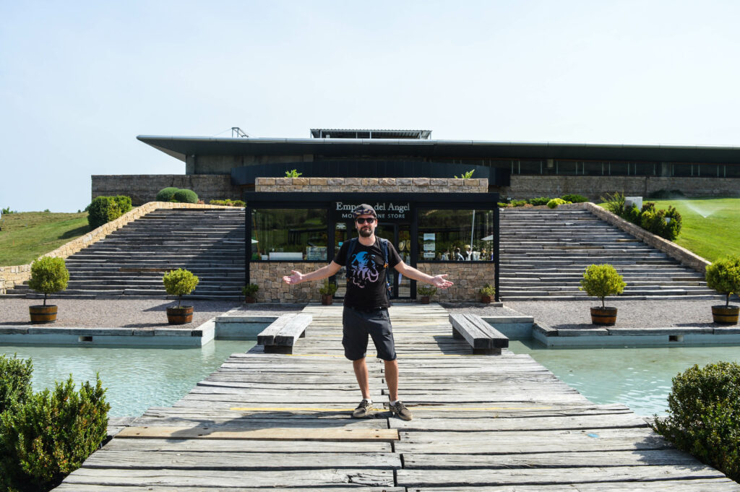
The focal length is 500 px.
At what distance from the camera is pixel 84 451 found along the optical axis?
4.11 m

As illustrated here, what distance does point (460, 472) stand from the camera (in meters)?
3.79

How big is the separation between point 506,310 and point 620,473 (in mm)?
11147

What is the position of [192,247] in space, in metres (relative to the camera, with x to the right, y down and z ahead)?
(-8.02, 0.07, 22.80)

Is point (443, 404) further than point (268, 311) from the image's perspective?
No

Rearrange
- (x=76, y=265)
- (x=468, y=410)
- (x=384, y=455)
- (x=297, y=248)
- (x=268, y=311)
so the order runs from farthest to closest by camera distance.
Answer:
1. (x=76, y=265)
2. (x=297, y=248)
3. (x=268, y=311)
4. (x=468, y=410)
5. (x=384, y=455)

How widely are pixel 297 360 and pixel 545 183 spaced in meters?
36.8

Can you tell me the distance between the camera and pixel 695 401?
13.9ft

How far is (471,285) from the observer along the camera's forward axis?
16484 mm

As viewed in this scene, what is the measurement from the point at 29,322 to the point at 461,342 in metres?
10.9

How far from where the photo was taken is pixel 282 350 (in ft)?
26.6

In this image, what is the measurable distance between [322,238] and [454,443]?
1243 cm

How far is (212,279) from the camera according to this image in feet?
64.5

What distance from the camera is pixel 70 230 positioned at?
28.2m

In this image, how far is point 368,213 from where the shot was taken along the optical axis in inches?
190

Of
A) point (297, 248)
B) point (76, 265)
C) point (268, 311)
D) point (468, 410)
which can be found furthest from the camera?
point (76, 265)

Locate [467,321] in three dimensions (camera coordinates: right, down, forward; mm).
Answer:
(1814, 1405, 9344)

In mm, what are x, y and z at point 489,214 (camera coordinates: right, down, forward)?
(3908, -1039, 16484)

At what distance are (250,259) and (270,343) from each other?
30.0ft

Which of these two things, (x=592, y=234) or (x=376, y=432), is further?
(x=592, y=234)

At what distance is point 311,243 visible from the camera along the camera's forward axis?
16.4 metres

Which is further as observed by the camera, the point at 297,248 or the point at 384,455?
the point at 297,248

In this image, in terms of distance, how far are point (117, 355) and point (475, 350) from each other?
7284mm
